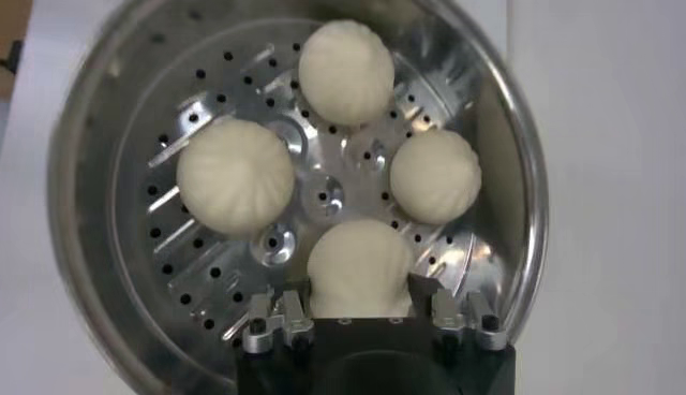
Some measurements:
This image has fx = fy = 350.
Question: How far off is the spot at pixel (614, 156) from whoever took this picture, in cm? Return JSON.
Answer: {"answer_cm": 40.2}

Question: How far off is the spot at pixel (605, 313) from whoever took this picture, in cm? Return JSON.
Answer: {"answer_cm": 37.8}

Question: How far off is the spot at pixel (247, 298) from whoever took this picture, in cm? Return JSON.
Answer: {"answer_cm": 24.6}

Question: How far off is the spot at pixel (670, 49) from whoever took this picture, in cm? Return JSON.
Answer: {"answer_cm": 40.6}

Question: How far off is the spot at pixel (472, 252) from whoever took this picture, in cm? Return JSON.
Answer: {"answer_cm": 29.1}

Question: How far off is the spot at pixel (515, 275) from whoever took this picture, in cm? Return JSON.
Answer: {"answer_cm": 24.8}

